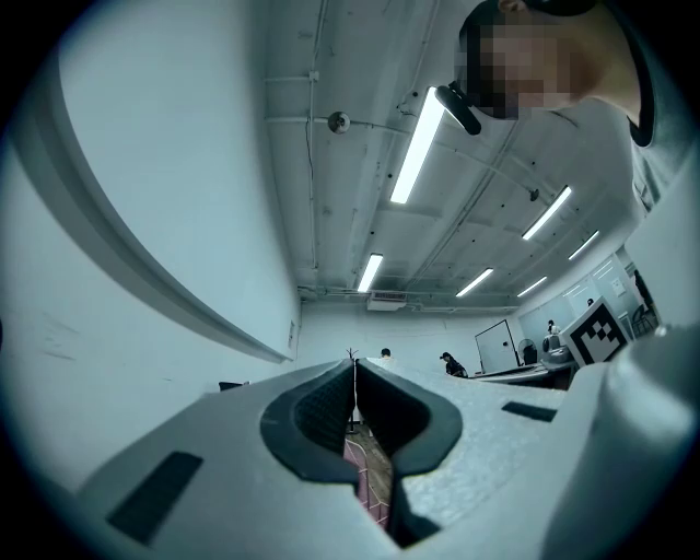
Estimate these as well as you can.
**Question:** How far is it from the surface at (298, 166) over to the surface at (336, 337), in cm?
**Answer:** 379.6

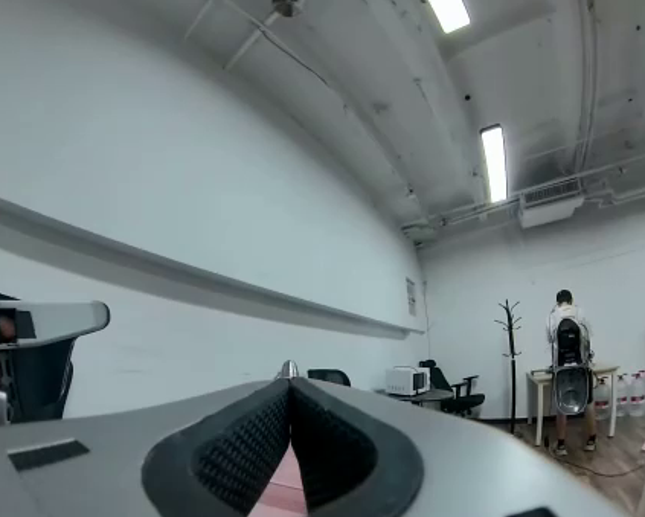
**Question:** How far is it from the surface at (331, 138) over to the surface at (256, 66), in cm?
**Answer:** 99.9

